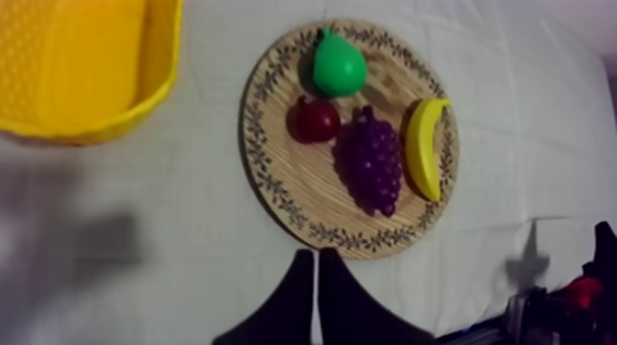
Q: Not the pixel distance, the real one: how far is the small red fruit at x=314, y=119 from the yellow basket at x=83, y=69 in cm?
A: Roughly 27.7 cm.
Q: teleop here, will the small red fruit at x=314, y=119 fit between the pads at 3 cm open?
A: No.
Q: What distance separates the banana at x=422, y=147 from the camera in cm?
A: Roughly 45.4 cm.
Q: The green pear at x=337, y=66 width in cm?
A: Roughly 6.9 cm.
